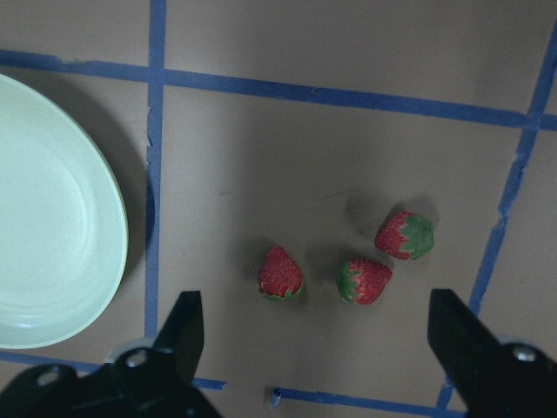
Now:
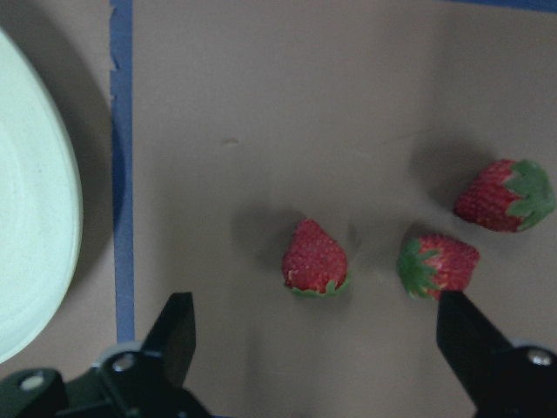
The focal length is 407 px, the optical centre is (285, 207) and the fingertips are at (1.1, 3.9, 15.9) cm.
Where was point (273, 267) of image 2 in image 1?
[252, 278]
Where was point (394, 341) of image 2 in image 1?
[336, 329]
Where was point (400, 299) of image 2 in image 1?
[339, 301]
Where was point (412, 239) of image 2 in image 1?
[345, 262]
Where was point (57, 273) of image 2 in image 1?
[108, 277]
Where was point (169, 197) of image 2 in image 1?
[184, 228]
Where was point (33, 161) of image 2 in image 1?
[94, 203]
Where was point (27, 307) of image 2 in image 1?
[85, 301]
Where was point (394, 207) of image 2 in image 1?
[335, 240]
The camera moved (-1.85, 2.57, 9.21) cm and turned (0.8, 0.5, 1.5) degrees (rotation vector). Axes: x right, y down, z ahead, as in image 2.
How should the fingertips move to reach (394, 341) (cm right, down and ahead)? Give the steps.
In image 1: (336, 329)
Lens distortion: small
With the camera's turn undone = (336, 329) rotated by (-0.8, -0.5, -1.5) degrees = (336, 334)
Disparity in x = 336 − 394 = -58 px
Pixels from centre = 336 − 285 = 51 px
Depth = (focal length × move right − pixels from centre × move ahead) ÷ disparity = (407 × (-1.85) − 51 × 9.21) ÷ (-58) = (-752.95 − 469.71) ÷ (-58) = -1222.66 ÷ (-58) = 21.1 cm
Right of the camera = (x − centre x) × depth ÷ focal length = (394 − 285) × 21.1 ÷ 407 = 5.7 cm
Down from the camera = (y − centre y) × depth ÷ focal length = (341 − 207) × 21.1 ÷ 407 = 6.9 cm
Offset = (right, down, depth) − fingertips = (5.7, 6.9, 21.1) − (1.1, 3.9, 15.9) = (4.6, 3.0, 5.2) cm
Between the fingers? no
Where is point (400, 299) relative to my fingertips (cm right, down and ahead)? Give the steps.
In image 1: (339, 301)
Lens distortion: small
With the camera's turn undone = (339, 301) rotated by (-0.8, -0.5, -1.5) degrees = (338, 305)
Disparity in x = 338 − 400 = -62 px
Pixels from centre = 338 − 285 = 53 px
Depth = (focal length × move right − pixels from centre × move ahead) ÷ disparity = (407 × (-1.85) − 53 × 9.21) ÷ (-62) = (-752.95 − 488.13) ÷ (-62) = -1241.08 ÷ (-62) = 20.0 cm
Right of the camera = (x − centre x) × depth ÷ focal length = (400 − 285) × 20.0 ÷ 407 = 5.7 cm
Down from the camera = (y − centre y) × depth ÷ focal length = (299 − 207) × 20.0 ÷ 407 = 4.5 cm
Offset = (right, down, depth) − fingertips = (5.7, 4.5, 20.0) − (1.1, 3.9, 15.9) = (4.6, 0.6, 4.1) cm
Between the fingers? no
